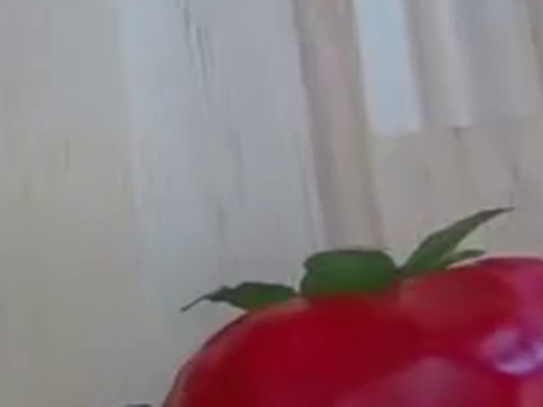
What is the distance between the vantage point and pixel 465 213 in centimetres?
13.9

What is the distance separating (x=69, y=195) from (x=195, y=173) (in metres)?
0.02

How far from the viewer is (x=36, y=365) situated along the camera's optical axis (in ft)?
0.49

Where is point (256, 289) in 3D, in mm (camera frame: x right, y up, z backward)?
(-2, -15, -144)

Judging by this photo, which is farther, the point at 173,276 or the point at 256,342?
the point at 173,276

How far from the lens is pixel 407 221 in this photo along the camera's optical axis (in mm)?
141

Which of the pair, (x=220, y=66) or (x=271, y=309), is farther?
(x=220, y=66)

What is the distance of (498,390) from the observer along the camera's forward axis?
0.258 ft

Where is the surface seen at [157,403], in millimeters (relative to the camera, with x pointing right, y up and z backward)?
(-20, -36, -145)

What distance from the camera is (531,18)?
0.14 metres

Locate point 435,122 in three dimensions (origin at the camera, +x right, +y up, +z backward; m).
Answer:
(0.029, 0.014, -0.142)

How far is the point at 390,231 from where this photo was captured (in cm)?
14.1

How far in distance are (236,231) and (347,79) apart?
0.108 feet

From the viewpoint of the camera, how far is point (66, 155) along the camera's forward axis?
0.16m

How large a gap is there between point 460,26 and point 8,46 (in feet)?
0.27

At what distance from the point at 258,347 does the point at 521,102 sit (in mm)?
75

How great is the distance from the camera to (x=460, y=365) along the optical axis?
80 millimetres

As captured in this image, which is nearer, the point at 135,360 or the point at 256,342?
the point at 256,342

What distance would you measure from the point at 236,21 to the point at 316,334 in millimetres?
81

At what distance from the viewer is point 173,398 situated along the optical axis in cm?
9.6

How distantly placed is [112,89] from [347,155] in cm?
4.5
